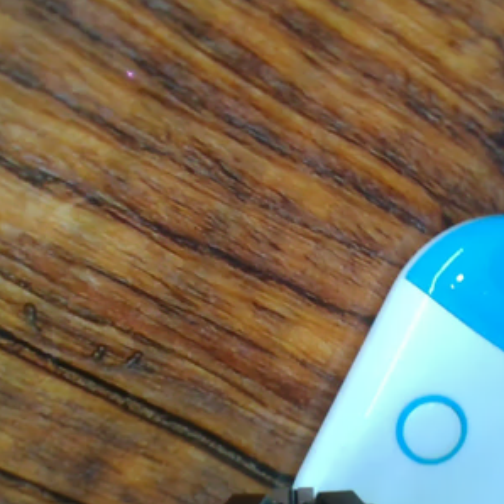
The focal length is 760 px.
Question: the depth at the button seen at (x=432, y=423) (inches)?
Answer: 11 in

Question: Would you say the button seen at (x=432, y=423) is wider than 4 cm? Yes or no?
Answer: No

